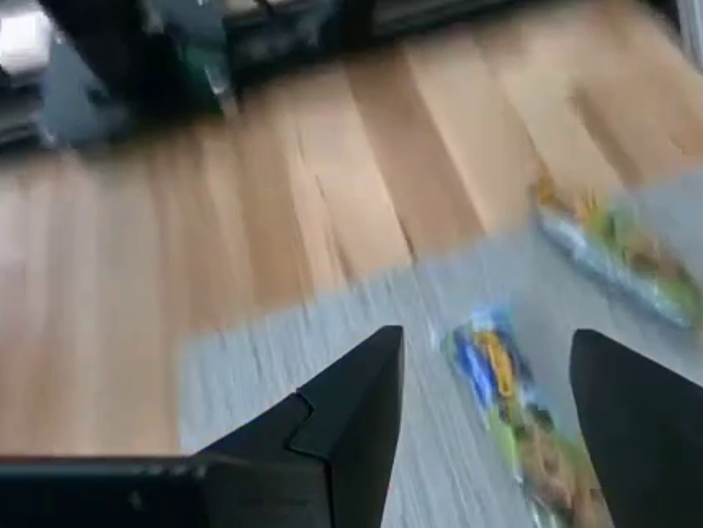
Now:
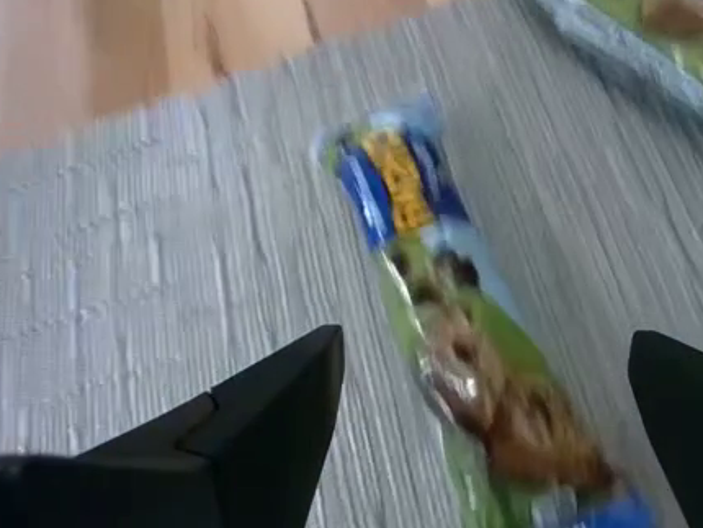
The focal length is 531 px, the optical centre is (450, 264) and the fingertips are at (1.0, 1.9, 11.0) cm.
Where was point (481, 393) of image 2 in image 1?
[562, 491]
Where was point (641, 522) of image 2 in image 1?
out of view
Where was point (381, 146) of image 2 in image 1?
[483, 338]
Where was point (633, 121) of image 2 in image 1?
[624, 318]
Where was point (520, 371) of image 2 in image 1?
[584, 477]
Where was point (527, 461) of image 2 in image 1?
out of view
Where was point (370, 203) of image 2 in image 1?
[481, 377]
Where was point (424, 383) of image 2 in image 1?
[527, 490]
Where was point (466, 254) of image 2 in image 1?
[544, 408]
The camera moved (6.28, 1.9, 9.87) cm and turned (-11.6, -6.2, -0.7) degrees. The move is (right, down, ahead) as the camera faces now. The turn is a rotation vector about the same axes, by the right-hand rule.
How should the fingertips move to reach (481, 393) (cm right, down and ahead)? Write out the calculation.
Same point in image 1: (562, 491)
Lens distortion: small
With the camera's turn undone = (562, 491) rotated by (11.6, 6.2, 0.7) degrees = (613, 378)
Disparity in x = 613 - 481 = 132 px
Pixels from centre = 613 - 450 = 163 px
Depth = (focal length · move right - pixels from centre · move ahead) / disparity = (531 · 6.28 - 163 · 9.87) / 132 = (3334.68 - 1608.81) / 132 = 1725.87 / 132 = 13.1 cm
Right of the camera = (x - centre x) · depth / focal length = (481 - 450) · 13.1 / 531 = 0.8 cm
Down from the camera = (y - centre y) · depth / focal length = (393 - 264) · 13.1 / 531 = 3.2 cm
From the fingertips = (right, down, depth) - fingertips = (0.8, 3.2, 13.1) - (1.0, 1.9, 11.0) = (-0.2, 1.3, 2.1) cm
Between the fingers? no
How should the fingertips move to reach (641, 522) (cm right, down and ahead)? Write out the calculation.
Same point in image 1: out of view, so can't triangulate
Depth ≈ 11.6 cm
Right of the camera = (x - centre x) · depth / focal length = (641 - 450) · 11.6 / 531 = 4.2 cm
Down from the camera = (y - centre y) · depth / focal length = (522 - 264) · 11.6 / 531 = 5.6 cm
From the fingertips = (right, down, depth) - fingertips = (4.2, 5.6, 11.6) - (1.0, 1.9, 11.0) = (3.2, 3.7, 0.6) cm
Between the fingers? no
